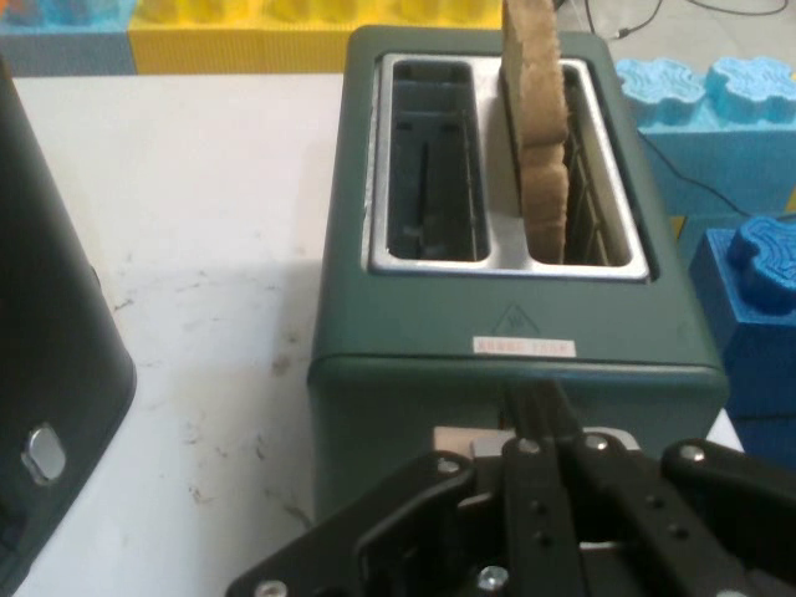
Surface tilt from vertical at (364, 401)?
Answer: 3 degrees
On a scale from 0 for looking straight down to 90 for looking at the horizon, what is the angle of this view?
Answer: 44 degrees
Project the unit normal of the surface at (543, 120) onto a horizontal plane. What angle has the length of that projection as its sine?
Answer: 68 degrees
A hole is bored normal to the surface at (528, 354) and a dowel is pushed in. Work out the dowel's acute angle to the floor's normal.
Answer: 10 degrees
